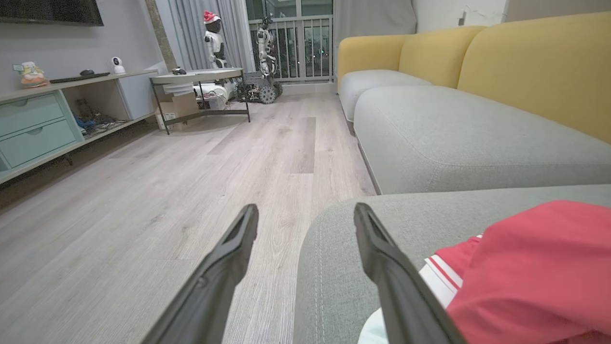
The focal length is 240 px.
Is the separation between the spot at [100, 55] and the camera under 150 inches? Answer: yes
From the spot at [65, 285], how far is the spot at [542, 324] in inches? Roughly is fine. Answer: 43
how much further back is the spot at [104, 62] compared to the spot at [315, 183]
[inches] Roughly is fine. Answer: 31
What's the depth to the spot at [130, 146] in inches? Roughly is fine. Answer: 74
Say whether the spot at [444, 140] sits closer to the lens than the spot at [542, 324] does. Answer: no
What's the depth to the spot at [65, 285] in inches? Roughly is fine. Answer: 28
